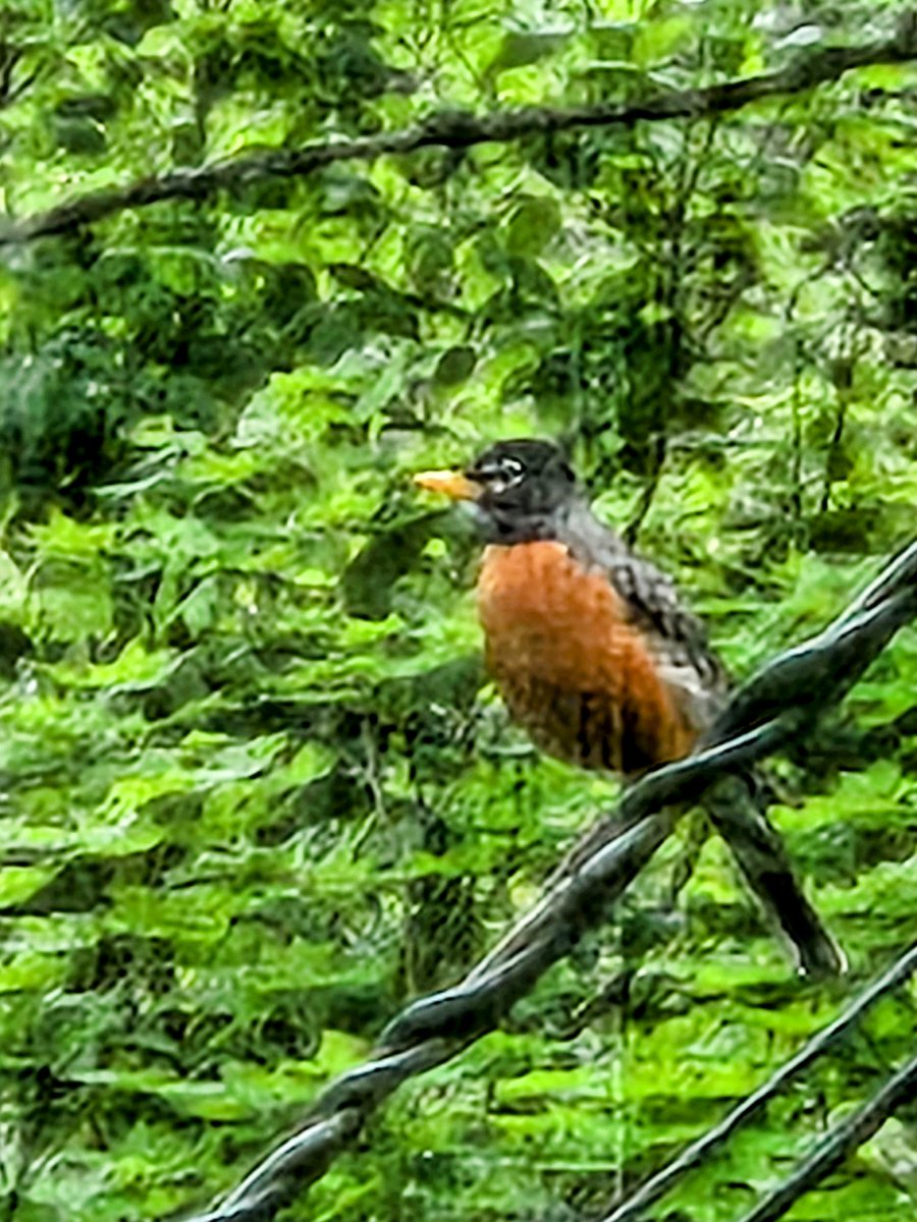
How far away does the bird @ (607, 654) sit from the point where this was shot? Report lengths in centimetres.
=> It's roughly 116.4 cm from the lens.
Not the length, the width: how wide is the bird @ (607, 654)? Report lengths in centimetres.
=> I'd put it at 7.1 cm.
